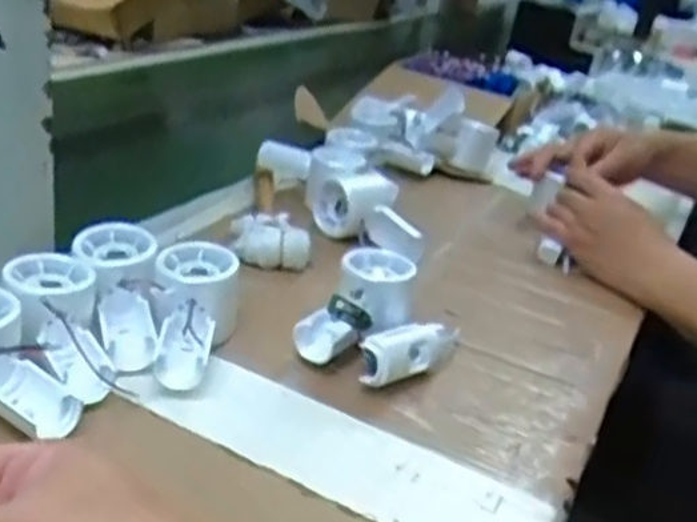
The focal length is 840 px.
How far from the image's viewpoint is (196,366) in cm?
54.0

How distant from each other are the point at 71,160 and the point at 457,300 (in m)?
0.940

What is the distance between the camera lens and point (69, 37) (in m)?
1.374

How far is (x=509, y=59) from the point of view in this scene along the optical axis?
4.395 feet

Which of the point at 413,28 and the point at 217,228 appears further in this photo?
the point at 413,28

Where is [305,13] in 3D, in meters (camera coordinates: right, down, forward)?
(-0.096, -0.555, 1.876)

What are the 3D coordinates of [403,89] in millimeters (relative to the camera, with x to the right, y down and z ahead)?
(80, -252, 1229)

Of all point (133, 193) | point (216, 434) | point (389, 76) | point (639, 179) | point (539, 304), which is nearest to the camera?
point (216, 434)

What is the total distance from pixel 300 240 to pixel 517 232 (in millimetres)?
278

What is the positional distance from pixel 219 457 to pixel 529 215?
0.541 m

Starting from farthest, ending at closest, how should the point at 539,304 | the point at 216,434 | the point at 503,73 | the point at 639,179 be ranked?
the point at 503,73 > the point at 639,179 > the point at 539,304 > the point at 216,434

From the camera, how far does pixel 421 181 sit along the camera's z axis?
1.003 meters

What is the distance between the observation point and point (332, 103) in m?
1.618

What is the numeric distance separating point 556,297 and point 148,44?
992 mm

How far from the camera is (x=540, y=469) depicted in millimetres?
531

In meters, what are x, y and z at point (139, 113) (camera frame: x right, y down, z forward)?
(-0.362, -0.255, 1.448)

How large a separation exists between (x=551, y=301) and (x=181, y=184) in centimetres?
92.1

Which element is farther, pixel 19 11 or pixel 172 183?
pixel 172 183

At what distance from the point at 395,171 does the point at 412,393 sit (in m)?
0.462

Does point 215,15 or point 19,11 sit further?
point 215,15

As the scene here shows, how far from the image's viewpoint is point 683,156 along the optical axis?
40.42 inches

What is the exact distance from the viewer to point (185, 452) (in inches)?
19.81

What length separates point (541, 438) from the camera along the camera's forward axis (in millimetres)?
567
